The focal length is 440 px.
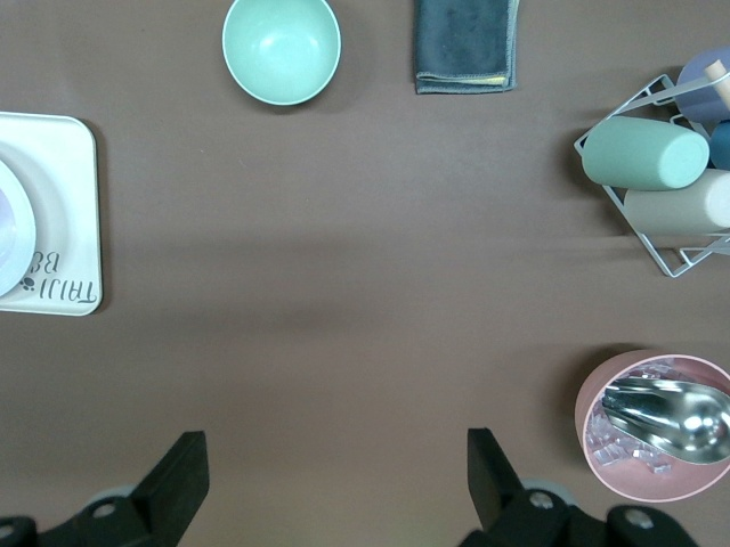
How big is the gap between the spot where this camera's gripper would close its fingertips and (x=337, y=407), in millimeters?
488

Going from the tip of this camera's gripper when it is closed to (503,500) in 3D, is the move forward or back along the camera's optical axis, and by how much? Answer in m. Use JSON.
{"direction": "back", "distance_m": 0.052}

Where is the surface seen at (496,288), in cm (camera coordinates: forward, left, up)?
(59.6, -17.4, -1.8)

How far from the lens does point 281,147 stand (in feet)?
1.866

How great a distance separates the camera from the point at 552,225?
0.578m

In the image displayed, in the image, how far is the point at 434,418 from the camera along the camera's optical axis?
0.633 meters

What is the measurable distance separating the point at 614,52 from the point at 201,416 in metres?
0.734

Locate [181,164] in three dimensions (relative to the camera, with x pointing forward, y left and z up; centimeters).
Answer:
(57.6, 24.3, 14.5)

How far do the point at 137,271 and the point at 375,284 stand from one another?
328mm

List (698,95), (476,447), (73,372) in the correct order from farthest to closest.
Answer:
1. (73,372)
2. (698,95)
3. (476,447)

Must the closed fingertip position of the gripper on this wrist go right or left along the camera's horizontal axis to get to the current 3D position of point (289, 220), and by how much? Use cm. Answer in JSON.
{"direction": "left", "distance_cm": 9.3}

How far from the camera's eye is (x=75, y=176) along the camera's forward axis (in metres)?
0.579

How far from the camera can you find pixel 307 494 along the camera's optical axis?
66.0 centimetres

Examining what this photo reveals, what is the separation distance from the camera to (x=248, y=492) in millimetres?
662

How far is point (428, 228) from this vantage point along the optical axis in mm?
583

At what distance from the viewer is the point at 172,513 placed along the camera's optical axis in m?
0.122

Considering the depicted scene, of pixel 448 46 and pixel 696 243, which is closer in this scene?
pixel 448 46

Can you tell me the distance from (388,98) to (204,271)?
1.095 ft

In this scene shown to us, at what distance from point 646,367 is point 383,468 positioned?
38.3cm

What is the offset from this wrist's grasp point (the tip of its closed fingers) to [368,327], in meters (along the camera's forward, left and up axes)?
(0.446, -0.012, -0.012)

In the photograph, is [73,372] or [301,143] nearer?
[301,143]

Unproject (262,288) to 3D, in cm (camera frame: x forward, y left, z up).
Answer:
(60.4, 14.3, -1.9)

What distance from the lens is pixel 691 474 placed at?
0.559 meters

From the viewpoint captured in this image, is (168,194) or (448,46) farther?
(168,194)

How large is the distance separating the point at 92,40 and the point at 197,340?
1.338 ft

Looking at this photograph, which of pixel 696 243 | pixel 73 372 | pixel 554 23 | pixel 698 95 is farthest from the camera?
pixel 73 372

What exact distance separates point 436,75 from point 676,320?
46.0 centimetres
